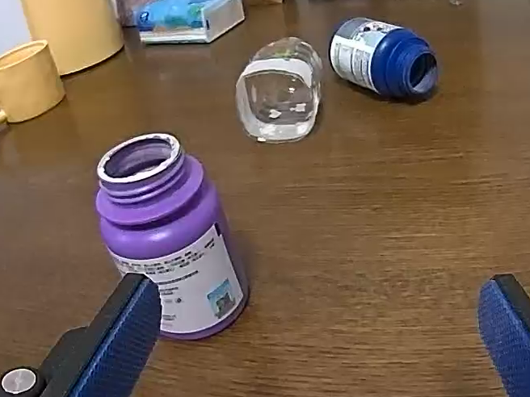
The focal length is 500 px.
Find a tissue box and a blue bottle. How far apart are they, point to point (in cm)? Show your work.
Tissue box: at (181, 17), depth ≈ 65.7 cm
Blue bottle: at (383, 57), depth ≈ 41.1 cm
Difference in the image plane ≈ 26.7 cm
Depth difference = 65.7 - 41.1 = 24.6 cm
Straight-line distance = sqrt(difference in the image plane^2 + depth difference^2) = sqrt(26.7^2 + 24.6^2) = 36.3 cm
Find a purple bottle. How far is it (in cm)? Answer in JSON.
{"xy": [163, 224], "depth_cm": 21.1}
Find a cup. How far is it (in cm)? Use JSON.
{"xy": [24, 79], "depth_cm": 52.2}
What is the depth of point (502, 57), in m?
0.494
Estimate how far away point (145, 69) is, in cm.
62.0
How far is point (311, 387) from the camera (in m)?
0.211
